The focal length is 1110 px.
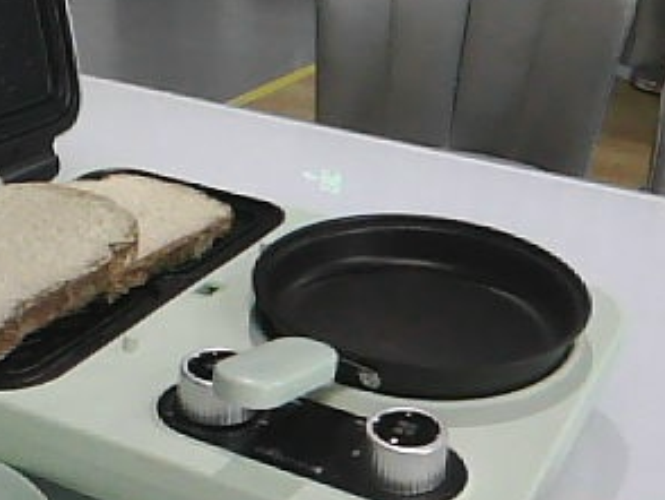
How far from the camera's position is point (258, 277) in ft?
1.757

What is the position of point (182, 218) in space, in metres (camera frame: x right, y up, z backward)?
(-0.083, 0.017, -0.617)

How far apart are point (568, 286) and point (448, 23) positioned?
51.96 inches

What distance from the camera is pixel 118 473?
0.440 m

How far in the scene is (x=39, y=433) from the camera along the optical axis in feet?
1.482

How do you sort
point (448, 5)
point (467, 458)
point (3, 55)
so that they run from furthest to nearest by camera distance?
1. point (448, 5)
2. point (3, 55)
3. point (467, 458)

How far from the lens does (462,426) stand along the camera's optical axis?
0.459 metres

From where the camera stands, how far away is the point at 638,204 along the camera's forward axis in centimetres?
87.1

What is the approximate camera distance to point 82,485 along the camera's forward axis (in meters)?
0.456

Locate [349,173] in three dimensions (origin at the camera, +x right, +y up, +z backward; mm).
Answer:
(14, 61, -895)

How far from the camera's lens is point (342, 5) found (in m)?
1.749

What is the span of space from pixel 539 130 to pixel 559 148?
0.154 feet

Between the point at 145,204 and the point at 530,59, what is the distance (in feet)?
4.082

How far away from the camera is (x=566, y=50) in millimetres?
1712

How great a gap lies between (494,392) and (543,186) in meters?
0.443

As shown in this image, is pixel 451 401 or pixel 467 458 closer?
pixel 467 458

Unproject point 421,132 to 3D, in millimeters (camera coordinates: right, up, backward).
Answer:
(149, 195, -1865)

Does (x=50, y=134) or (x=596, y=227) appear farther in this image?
(x=596, y=227)

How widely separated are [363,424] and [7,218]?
220mm

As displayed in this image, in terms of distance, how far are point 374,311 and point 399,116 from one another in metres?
1.325

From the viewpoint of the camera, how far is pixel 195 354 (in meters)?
0.459

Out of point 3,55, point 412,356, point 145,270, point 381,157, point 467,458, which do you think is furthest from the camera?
point 381,157

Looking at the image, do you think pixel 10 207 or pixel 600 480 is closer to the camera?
pixel 600 480
